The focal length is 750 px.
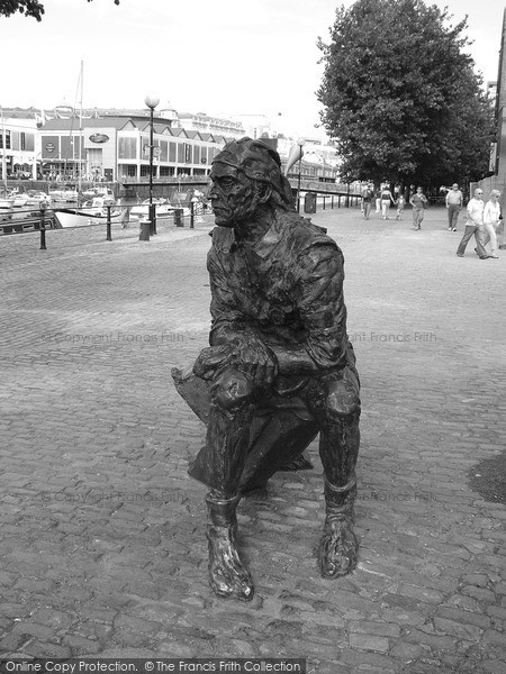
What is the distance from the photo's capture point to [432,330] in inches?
350

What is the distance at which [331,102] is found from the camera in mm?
41312

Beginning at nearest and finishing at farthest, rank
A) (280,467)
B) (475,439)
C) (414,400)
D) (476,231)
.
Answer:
(280,467), (475,439), (414,400), (476,231)

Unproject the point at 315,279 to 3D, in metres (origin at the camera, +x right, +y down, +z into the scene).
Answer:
(0.26, -0.24, 3.13)

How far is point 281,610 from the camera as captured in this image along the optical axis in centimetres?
292

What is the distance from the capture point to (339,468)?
10.8ft

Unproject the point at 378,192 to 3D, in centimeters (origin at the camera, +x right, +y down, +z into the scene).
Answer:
(721, -831, 4284)

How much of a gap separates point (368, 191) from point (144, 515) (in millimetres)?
33401

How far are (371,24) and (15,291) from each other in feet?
112

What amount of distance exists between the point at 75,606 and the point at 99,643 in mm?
271

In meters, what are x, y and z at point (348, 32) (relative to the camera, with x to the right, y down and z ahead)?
(5.20, -16.72, 40.81)

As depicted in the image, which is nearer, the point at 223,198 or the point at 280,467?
the point at 223,198

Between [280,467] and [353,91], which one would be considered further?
[353,91]

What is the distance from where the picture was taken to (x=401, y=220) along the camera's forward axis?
32.3 m

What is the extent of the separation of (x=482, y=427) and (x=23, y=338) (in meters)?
5.05

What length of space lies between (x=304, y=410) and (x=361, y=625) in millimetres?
927

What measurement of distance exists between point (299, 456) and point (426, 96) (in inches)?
1540

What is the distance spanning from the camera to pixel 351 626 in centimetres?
284

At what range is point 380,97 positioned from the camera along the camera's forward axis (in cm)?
3959

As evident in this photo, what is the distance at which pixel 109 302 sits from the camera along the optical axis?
10.7m

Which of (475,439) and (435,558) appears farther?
(475,439)

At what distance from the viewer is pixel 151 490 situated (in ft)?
13.4

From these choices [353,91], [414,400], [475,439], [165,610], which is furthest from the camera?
[353,91]
